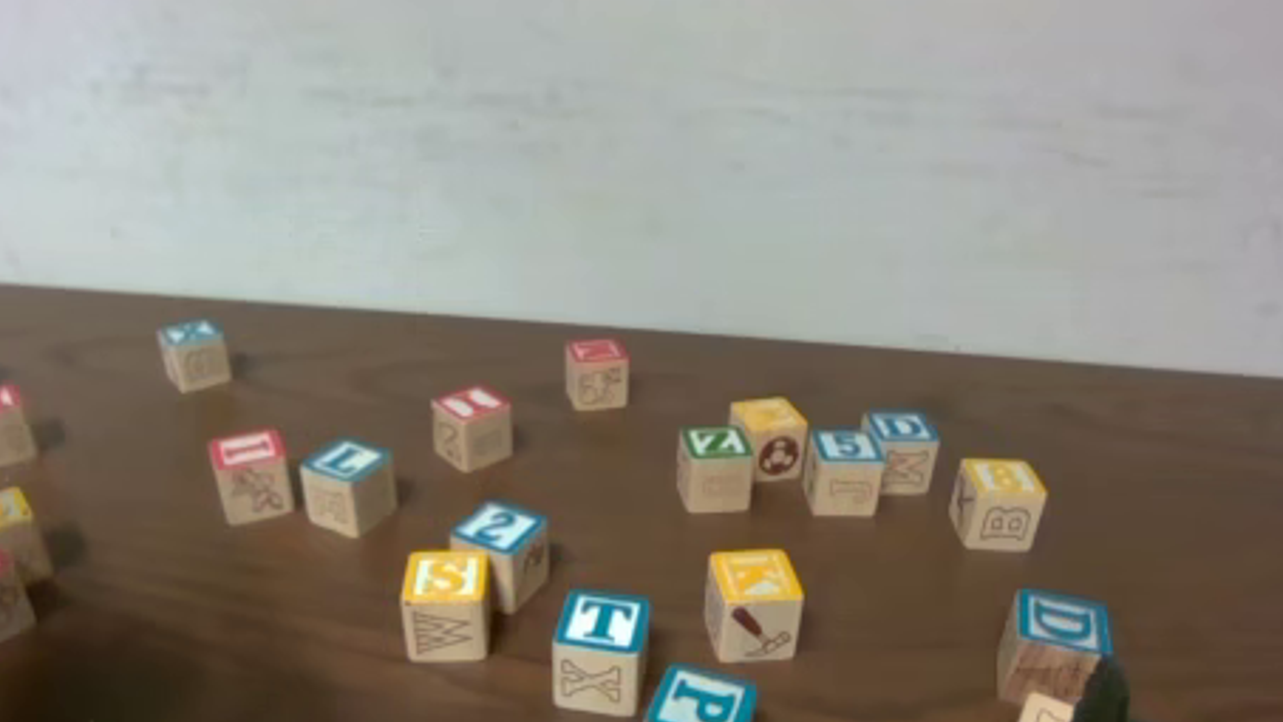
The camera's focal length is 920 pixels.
Q1. What's the camera depth reading for the yellow block near 757,579? A rough figure will do.
A1. Close to 35 cm.

Q2. What's the camera depth reading for the paler cube near 448,576? A rough figure will do.
A2. Close to 34 cm.

Q3. How wide does the paler cube near 448,576 measure? A rough figure will do.
A3. Looks like 3 cm.

